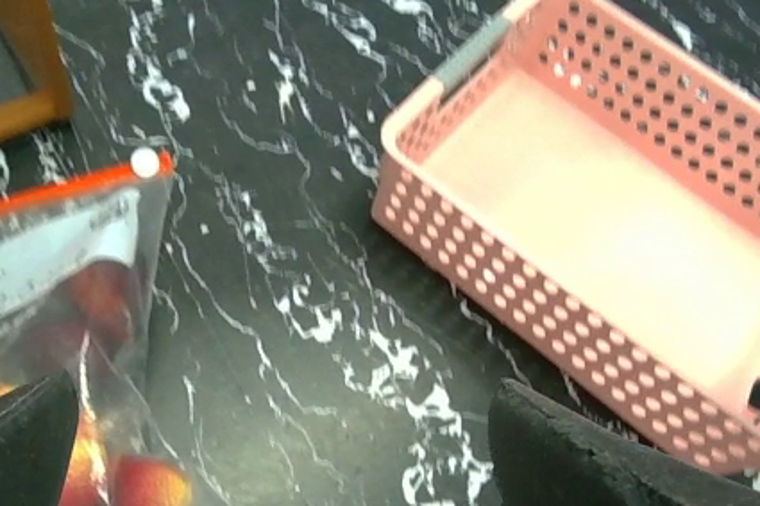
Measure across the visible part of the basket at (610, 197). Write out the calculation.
Real size ≈ 21.7 cm
Opposite edges: (558, 364), (748, 95)
Apparent size = √((748 - 558)² + (364 - 95)²) = 329 px
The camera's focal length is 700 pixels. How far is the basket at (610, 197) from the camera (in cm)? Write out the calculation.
Depth = focal length × real size / apparent size = 700 × 21.7 / 329 = 46.2 cm
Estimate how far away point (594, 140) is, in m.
0.52
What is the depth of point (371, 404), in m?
0.42
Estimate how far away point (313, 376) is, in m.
0.43
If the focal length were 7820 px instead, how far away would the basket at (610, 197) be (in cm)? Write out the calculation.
Depth = focal length × real size / apparent size = 7820 × 21.7 / 329 = 515.8 cm
